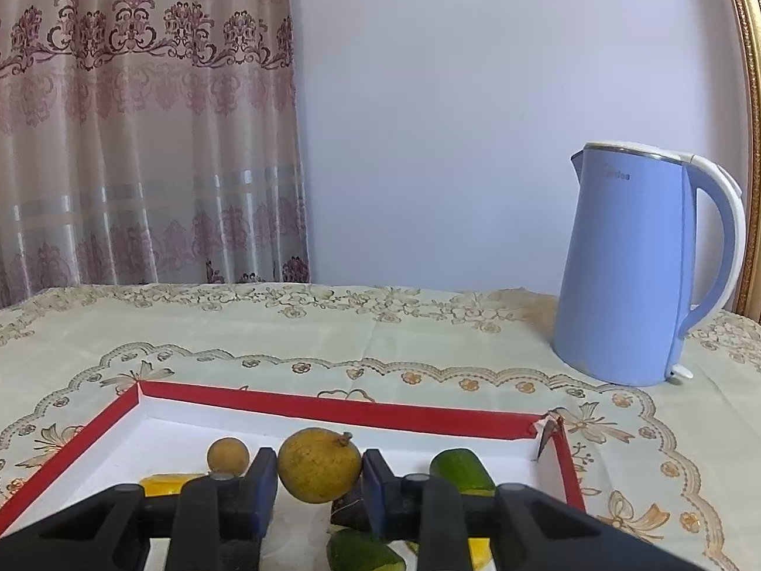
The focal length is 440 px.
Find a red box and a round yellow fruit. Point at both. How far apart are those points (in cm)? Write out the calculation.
Red box: at (332, 406), depth: about 30.4 cm
Round yellow fruit: at (319, 464), depth: about 13.1 cm
Offset across the image: about 1.0 cm
Depth offset = 30.4 - 13.1 = 17.3 cm
Straight-line distance = sqrt(offset across the image^2 + depth offset^2) = sqrt(1.0^2 + 17.3^2) = 17.3 cm
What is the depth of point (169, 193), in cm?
103.4
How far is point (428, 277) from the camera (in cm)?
122.3
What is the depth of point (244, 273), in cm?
133.6
